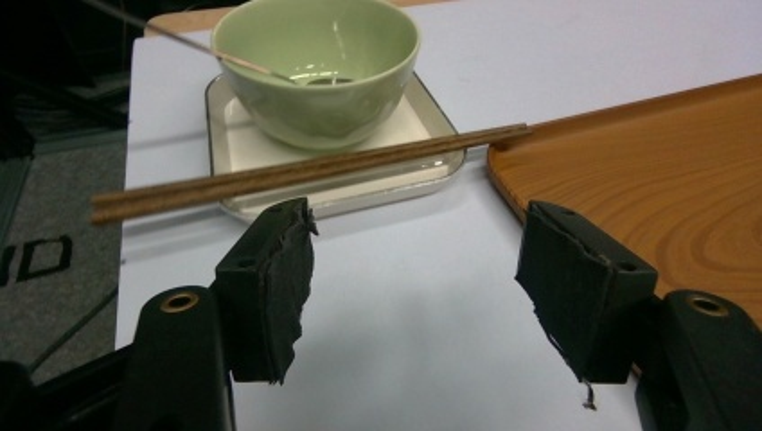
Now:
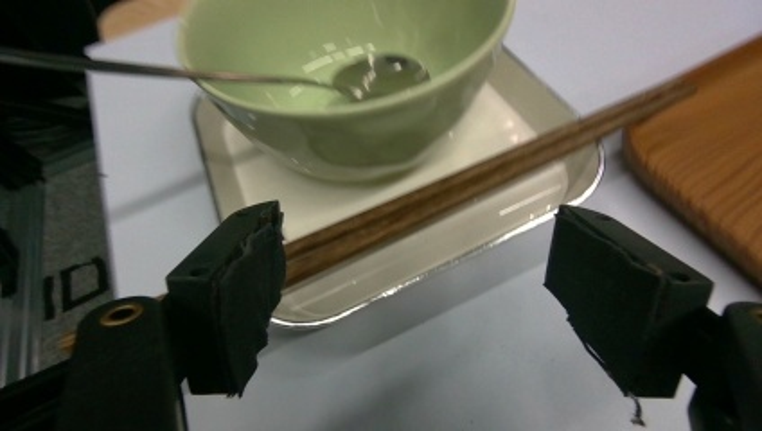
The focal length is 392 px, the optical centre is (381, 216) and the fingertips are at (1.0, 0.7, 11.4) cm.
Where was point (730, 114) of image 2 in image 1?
[558, 156]
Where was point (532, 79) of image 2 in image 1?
[432, 102]
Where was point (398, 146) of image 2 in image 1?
[337, 122]
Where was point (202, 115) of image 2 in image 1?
[212, 93]
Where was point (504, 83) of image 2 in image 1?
[414, 100]
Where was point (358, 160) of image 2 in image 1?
[310, 129]
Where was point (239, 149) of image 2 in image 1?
[233, 121]
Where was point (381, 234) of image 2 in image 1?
[312, 173]
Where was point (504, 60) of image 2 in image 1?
[415, 82]
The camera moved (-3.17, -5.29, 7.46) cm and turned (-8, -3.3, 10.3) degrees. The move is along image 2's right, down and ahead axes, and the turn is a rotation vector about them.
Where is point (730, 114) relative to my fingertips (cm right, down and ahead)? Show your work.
Match in image 1: (558, 156)
Lens distortion: small
With the camera's turn undone = (558, 156) rotated by (8, 3.3, -10.3) degrees = (574, 61)
Disparity in x = 574 − 730 = -156 px
Pixels from centre = 574 − 381 = 193 px
Depth = (focal length × move right − pixels from centre × move ahead) / disparity = (392 × (-3.17) − 193 × 7.46) / (-156) = (-1242.64 − 1439.78) / (-156) = -2682.42 / (-156) = 17.2 cm
Right of the camera ≈ 15.5 cm
Down from the camera ≈ -4.5 cm
Offset = (right, down, depth) − fingertips = (15.5, -4.5, 17.2) − (1.0, 0.7, 11.4) = (14.5, -5.2, 5.8) cm
Between the fingers? no
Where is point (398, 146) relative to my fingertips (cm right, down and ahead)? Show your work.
Match in image 1: (337, 122)
Lens distortion: small
With the camera's turn undone = (337, 122) rotated by (8, 3.3, -10.3) degrees = (337, 71)
Disparity in y = 71 − 146 = -75 px
Pixels from centre = 71 − 216 = -145 px
Depth = (focal length × move down − pixels from centre × move ahead) / disparity = (392 × (-5.29) − (-145) × 7.46) / (-75) = (-2073.68 − (-1081.7)) / (-75) = -991.98 / (-75) = 13.2 cm
Right of the camera = (x − centre x) × depth / focal length = (398 − 381) × 13.2 / 392 = 0.6 cm
Down from the camera = (y − centre y) × depth / focal length = (146 − 216) × 13.2 / 392 = -2.4 cm
Offset = (right, down, depth) − fingertips = (0.6, -2.4, 13.2) − (1.0, 0.7, 11.4) = (-0.4, -3.1, 1.8) cm
Between the fingers? no
